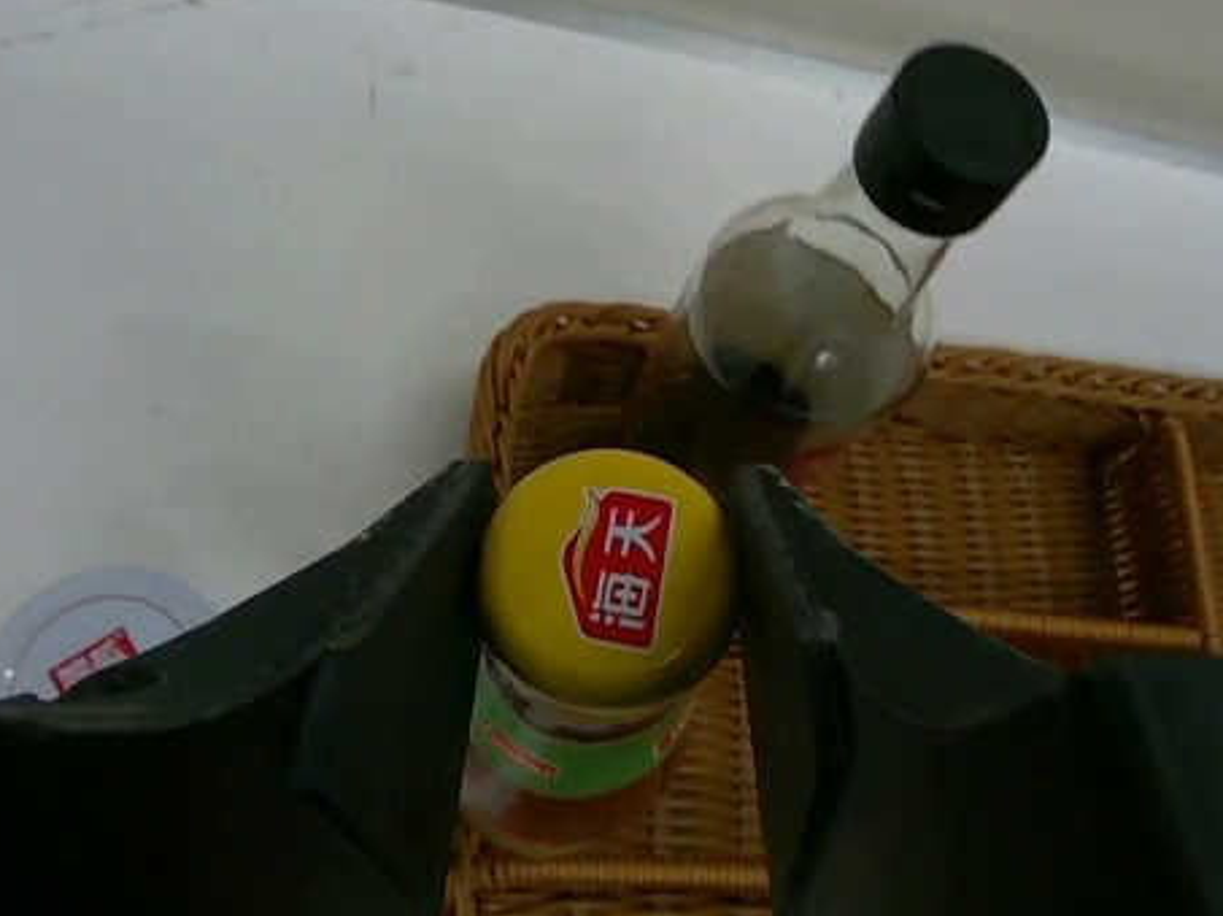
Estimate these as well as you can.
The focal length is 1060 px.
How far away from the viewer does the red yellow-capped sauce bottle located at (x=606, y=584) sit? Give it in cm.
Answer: 12.8 cm.
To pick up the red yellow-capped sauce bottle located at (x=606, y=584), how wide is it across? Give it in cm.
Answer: Around 2.7 cm across.
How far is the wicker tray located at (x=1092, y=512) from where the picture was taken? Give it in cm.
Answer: The camera is 44.9 cm from the wicker tray located at (x=1092, y=512).
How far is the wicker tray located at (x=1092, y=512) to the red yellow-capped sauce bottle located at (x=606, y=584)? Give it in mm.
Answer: About 378 mm, straight-line.
